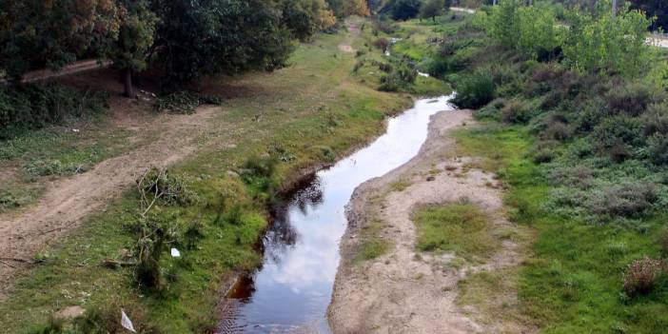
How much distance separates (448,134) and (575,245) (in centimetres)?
1727

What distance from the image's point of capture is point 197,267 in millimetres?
18438

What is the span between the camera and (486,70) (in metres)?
45.8

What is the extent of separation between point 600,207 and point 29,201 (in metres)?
19.4

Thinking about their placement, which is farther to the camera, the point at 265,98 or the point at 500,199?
the point at 265,98

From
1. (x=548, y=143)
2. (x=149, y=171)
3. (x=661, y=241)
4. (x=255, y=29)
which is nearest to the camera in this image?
(x=661, y=241)

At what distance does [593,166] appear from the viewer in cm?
2486

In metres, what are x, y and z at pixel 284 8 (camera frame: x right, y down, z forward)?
(-3.41, -10.86, 39.97)

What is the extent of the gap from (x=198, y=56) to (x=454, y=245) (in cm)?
2209

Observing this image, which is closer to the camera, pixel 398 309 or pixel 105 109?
pixel 398 309

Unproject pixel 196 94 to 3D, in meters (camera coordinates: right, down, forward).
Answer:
(-8.67, -4.56, 36.91)

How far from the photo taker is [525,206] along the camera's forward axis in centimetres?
2272

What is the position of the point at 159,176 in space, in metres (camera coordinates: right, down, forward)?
(-6.58, 0.36, 22.03)

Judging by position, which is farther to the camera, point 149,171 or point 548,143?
point 548,143

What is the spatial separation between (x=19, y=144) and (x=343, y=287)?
48.7 ft

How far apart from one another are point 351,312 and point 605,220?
930 cm

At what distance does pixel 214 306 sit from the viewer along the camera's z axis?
56.7ft

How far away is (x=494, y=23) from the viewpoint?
53.9 metres

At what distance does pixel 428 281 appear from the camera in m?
18.6

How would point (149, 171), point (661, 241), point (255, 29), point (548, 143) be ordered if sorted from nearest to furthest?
point (661, 241)
point (149, 171)
point (548, 143)
point (255, 29)

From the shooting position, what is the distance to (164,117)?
32.1 m

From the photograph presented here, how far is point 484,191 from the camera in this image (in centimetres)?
2536

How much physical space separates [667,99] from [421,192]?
1252 cm
